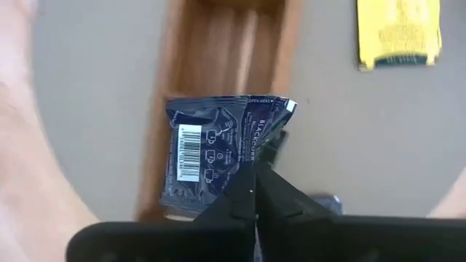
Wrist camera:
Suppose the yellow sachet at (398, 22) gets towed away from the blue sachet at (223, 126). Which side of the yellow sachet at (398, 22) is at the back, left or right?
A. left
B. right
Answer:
A
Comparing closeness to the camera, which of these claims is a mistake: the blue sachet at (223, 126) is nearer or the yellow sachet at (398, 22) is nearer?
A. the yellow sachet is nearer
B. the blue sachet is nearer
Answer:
A
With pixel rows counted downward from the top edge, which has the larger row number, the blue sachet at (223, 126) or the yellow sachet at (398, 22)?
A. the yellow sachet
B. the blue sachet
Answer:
B
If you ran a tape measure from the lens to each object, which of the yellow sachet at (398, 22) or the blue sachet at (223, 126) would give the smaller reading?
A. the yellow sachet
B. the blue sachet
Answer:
B
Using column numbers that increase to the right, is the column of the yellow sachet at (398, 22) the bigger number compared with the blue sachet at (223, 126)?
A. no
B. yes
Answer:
B
